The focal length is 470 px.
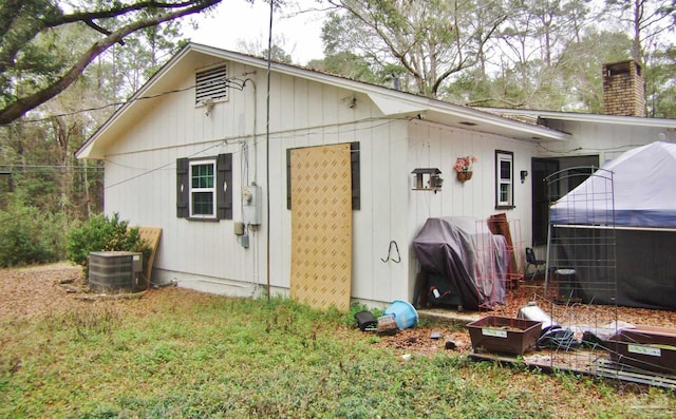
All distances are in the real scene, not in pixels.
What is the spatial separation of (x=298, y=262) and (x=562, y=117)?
612 cm

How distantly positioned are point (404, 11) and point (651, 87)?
12671 mm

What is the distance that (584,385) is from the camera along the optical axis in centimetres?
414

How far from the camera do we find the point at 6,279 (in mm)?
11695

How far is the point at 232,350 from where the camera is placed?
18.2 feet

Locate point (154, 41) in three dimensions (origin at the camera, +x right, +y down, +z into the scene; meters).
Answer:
(-4.19, -3.84, 10.87)

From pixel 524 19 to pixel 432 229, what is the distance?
17698 mm

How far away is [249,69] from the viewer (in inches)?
347

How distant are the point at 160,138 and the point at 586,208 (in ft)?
28.4

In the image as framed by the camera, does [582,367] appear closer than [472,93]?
Yes

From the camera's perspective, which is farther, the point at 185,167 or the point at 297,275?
the point at 185,167

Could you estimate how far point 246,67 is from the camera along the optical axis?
29.1 feet

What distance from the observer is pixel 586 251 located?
299 inches

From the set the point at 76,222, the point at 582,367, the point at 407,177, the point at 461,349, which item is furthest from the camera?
the point at 76,222

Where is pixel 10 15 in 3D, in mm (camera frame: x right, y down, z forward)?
(-4195, -2486, 6074)

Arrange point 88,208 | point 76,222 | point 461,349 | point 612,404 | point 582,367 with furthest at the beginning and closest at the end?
point 88,208, point 76,222, point 461,349, point 582,367, point 612,404

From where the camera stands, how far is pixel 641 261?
7.03 m

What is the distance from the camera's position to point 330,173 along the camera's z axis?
749 centimetres

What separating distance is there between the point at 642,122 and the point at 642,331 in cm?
588

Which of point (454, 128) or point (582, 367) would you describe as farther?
point (454, 128)

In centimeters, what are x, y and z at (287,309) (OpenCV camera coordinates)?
(-79, 157, 745)

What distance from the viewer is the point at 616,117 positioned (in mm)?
8930

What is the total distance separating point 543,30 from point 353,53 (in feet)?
28.1
